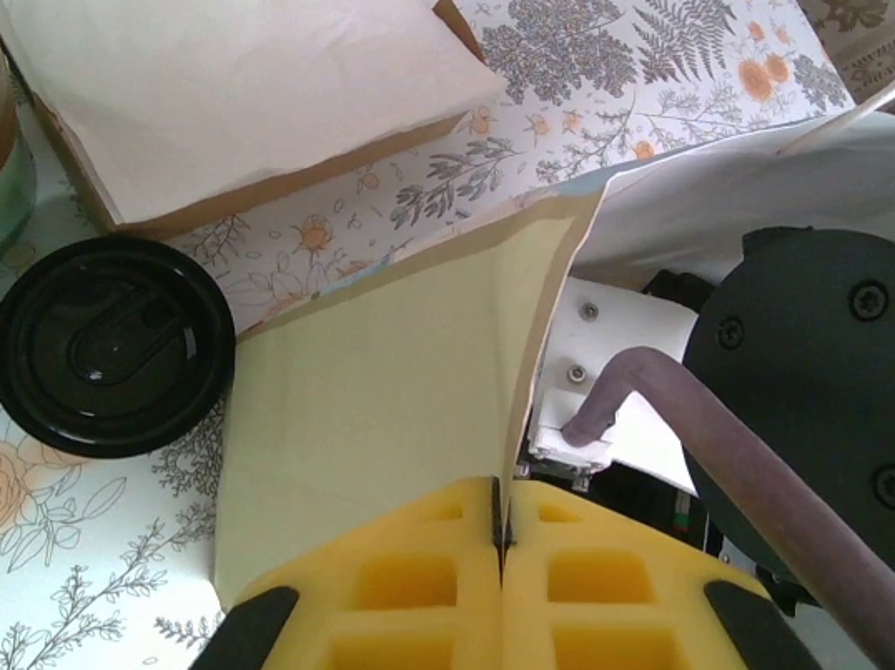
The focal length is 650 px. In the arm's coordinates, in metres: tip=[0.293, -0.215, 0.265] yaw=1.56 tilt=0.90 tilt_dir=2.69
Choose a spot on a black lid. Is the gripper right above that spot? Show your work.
Black lid: at (110, 344)
Where the gripper would land: (247, 506)
Error right in the picture ~ -0.067 m
Error up in the picture ~ 0.066 m
Picture right, in the arm's axes = (cos(yaw), sin(yaw)) = (cos(1.56), sin(1.56)) = (0.011, 1.000)
Picture up, in the arm's axes = (-sin(yaw), cos(yaw)) = (-1.000, 0.011)
Move = error right * picture right + error up * picture up = -0.067 * (0.011, 1.000) + 0.066 * (-1.000, 0.011) = (-0.067, -0.066) m
New position = tip + move = (0.293, -0.215) + (-0.067, -0.066) = (0.226, -0.281) m
Distance to move = sqrt((-0.067)**2 + (-0.066)**2) = 0.094 m
Lined up (within 0.02 m)? 0.094 >= 0.02, so no
